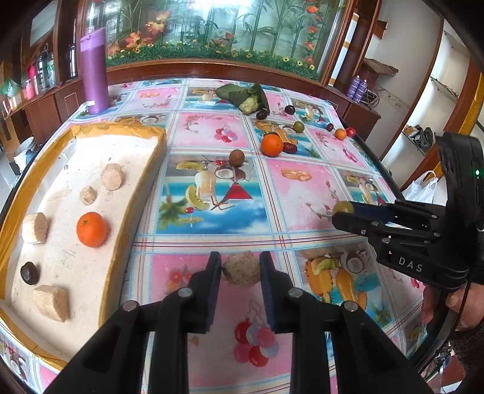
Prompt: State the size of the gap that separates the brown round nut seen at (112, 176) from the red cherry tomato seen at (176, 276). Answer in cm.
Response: 12.3

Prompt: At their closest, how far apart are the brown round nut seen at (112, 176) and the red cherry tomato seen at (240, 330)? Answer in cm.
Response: 19.7

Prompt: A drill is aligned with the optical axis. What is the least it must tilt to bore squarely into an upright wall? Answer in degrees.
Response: 48

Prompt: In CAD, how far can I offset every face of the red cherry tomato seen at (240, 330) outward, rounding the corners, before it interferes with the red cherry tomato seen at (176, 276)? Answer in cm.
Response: 6.4

